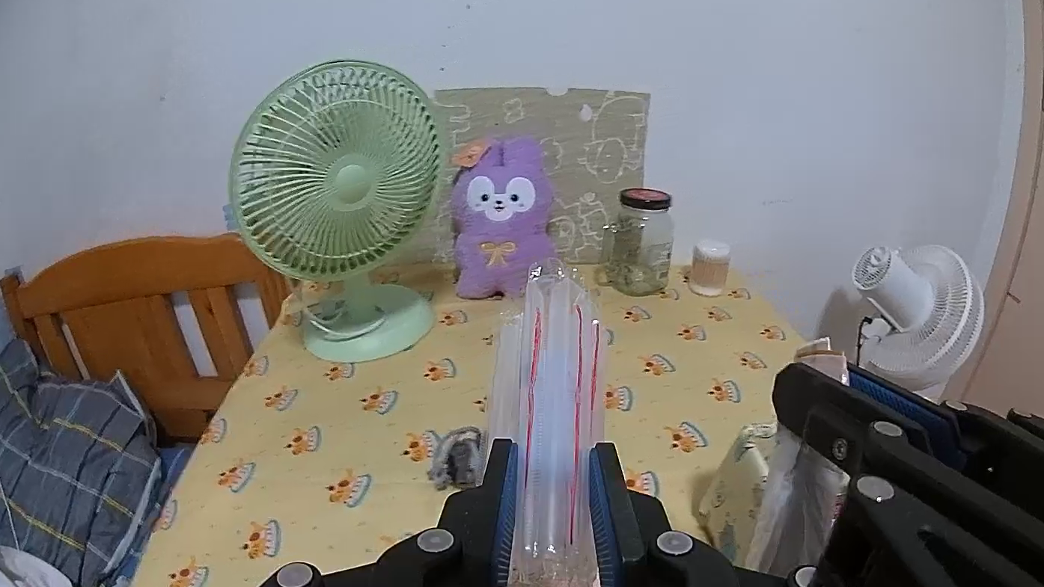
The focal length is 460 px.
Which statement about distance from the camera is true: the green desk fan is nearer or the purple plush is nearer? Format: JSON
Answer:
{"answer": "the green desk fan is nearer"}
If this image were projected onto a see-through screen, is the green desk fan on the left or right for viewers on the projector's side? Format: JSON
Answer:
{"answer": "left"}
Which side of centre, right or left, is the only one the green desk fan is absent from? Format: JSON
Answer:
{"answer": "right"}
